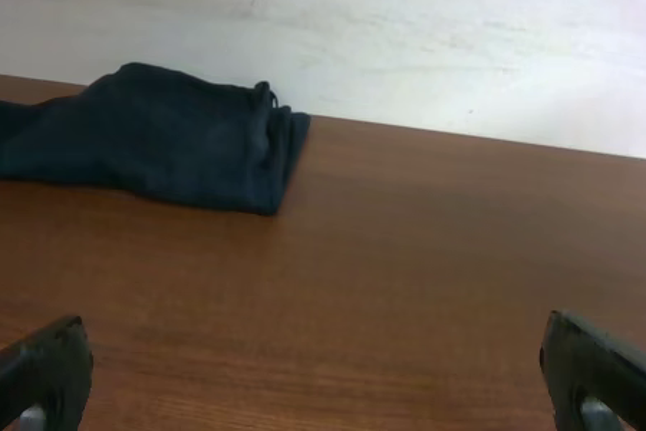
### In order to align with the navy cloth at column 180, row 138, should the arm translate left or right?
left

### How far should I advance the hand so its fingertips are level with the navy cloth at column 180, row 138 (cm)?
~35.2 cm

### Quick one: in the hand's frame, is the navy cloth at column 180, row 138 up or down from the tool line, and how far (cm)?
down: 9.7 cm

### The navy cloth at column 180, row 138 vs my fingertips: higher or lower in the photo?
higher

